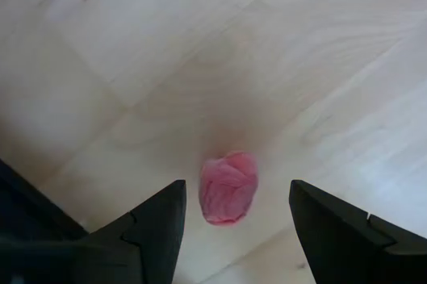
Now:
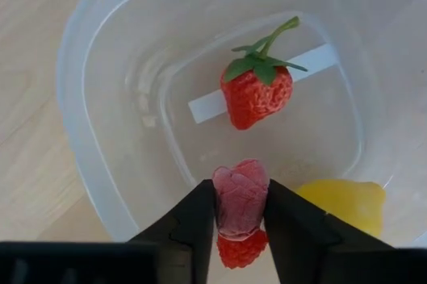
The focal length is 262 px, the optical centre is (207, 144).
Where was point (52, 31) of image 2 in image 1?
out of view
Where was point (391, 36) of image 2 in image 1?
out of view
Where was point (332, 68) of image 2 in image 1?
out of view
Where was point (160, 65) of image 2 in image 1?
out of view
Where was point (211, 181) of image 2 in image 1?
on the gripper
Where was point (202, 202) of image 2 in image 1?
on the gripper
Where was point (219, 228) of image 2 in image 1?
on the gripper
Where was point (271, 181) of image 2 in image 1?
on the gripper
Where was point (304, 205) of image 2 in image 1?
on the gripper
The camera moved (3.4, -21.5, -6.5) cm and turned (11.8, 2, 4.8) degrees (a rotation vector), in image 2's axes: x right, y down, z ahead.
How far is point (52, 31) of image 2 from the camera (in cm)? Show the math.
Match in image 1: out of view, so can't triangulate
Estimated depth ≈ 13.0 cm
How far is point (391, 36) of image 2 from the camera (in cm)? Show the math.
Match in image 1: out of view, so can't triangulate
Estimated depth ≈ 15.5 cm
